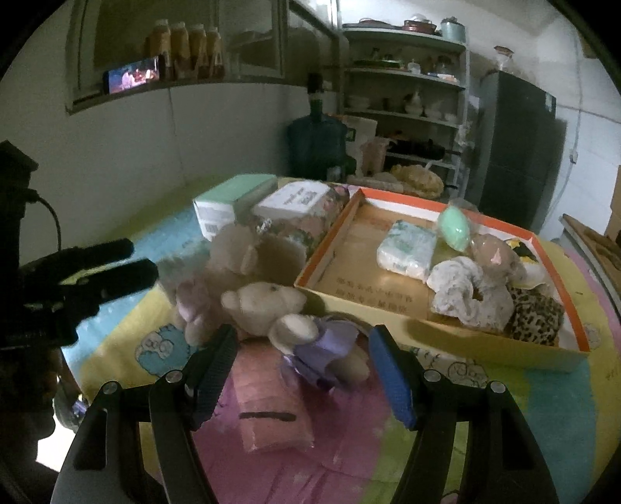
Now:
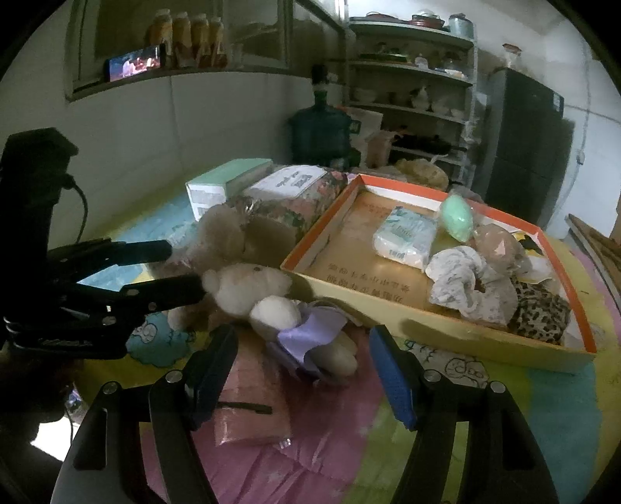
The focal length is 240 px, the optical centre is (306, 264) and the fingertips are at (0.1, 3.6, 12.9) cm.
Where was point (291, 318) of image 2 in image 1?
[310, 334]
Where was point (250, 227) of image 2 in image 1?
[263, 247]
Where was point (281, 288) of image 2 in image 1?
[297, 306]
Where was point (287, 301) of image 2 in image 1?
[303, 318]
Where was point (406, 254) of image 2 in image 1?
[409, 267]
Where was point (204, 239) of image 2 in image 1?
[219, 259]
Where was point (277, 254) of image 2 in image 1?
[290, 273]
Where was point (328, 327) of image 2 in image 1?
[344, 340]
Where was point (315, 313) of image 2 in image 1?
[331, 328]
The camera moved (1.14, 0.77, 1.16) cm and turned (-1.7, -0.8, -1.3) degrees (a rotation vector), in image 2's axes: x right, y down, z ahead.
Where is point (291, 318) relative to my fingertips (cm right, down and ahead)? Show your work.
In image 1: (310, 334)
Lens distortion: small
Without the rotation = (310, 334) rotated by (1.7, 0.8, 1.3) degrees = (312, 326)
Disparity in x = 312 - 291 = 21 px
Pixels from centre = 312 - 306 = 6 px
Depth = (focal length · move right - pixels from centre · move ahead) / disparity = (240 · 1.14 - 6 · 1.16) / 21 = (273.6 - 6.96) / 21 = 266.64 / 21 = 12.7 cm
Right of the camera = (x - centre x) · depth / focal length = (291 - 306) · 12.7 / 240 = -0.8 cm
Down from the camera = (y - centre y) · depth / focal length = (318 - 264) · 12.7 / 240 = 2.9 cm
From the fingertips = (right, down, depth) - fingertips = (-0.8, 2.9, 12.7) - (0.1, 3.6, 12.9) = (-0.9, -0.7, -0.2) cm
Would closing now pinch that exact spot? yes
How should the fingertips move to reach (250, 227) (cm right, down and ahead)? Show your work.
In image 1: (263, 247)
Lens distortion: small
Without the rotation = (263, 247) rotated by (1.7, 0.8, 1.3) degrees = (267, 239)
Disparity in x = 267 - 250 = 17 px
Pixels from centre = 267 - 306 = -39 px
Depth = (focal length · move right - pixels from centre · move ahead) / disparity = (240 · 1.14 - (-39) · 1.16) / 17 = (273.6 - (-45.24)) / 17 = 318.84 / 17 = 18.8 cm
Right of the camera ≈ -4.5 cm
Down from the camera ≈ -3.0 cm
From the fingertips = (right, down, depth) - fingertips = (-4.5, -3.0, 18.8) - (0.1, 3.6, 12.9) = (-4.6, -6.6, 5.9) cm
Would closing now pinch that exact spot? no
